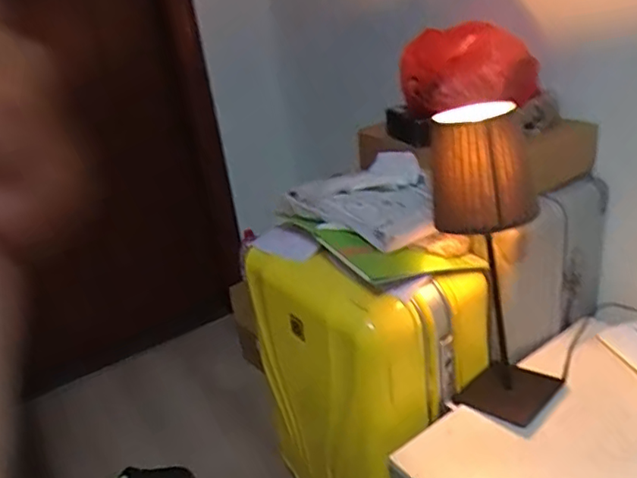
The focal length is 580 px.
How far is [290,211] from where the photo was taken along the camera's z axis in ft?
3.431

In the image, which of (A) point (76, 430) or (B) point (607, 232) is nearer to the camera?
(B) point (607, 232)

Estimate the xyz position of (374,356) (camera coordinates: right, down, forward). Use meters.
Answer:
(0.085, 0.177, 0.865)

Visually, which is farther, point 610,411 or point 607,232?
point 607,232

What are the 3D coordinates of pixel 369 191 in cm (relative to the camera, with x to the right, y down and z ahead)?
(9.1, -8.4, 102.2)

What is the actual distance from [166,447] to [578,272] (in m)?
1.027

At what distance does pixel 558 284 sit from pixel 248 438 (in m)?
0.831

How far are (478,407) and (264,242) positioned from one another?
484 millimetres

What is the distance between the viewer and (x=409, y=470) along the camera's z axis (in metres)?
0.845

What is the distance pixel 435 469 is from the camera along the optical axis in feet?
2.749

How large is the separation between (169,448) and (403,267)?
860mm

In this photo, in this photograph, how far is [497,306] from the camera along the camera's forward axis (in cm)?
88.4

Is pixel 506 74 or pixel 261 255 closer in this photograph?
pixel 506 74

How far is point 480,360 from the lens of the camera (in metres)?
0.979

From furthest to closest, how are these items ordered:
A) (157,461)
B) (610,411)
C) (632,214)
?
(157,461) > (632,214) > (610,411)

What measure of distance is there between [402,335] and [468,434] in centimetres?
17.6

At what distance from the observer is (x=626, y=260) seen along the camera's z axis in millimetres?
993

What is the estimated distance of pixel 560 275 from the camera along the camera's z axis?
3.183 ft

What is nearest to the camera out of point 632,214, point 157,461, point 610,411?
point 610,411

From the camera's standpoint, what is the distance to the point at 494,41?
922 mm

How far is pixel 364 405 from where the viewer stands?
0.913 m

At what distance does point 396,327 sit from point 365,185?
28.5 centimetres

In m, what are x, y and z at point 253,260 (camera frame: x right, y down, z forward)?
(-0.121, 0.040, 1.076)
